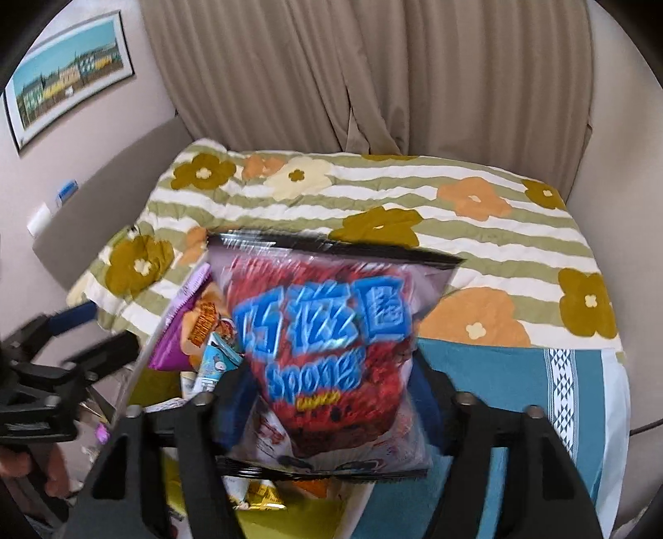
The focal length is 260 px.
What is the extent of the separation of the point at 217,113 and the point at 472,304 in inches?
57.33

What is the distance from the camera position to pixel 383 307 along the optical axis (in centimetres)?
8.4

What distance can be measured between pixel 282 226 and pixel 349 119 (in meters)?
0.648

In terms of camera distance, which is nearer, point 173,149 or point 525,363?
point 525,363

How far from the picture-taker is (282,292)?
87mm

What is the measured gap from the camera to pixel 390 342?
8.2 cm

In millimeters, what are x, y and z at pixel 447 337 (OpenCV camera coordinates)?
(243, 114, 500)

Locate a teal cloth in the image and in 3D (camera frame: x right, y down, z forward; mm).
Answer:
[518,382], at (244, 129, 253)

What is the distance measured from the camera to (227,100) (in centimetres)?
100.4

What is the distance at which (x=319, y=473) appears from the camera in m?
0.080

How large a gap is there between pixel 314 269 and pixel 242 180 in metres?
1.079

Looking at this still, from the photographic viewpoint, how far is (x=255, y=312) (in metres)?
0.086

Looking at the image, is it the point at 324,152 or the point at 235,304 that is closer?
the point at 235,304

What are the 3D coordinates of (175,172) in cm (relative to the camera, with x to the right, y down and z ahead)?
(-71.0, -50.1, 90.6)

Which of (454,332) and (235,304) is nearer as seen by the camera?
(235,304)

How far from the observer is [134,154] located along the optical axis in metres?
0.822

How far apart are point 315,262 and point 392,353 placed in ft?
0.136

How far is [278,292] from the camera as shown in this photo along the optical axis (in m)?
0.087
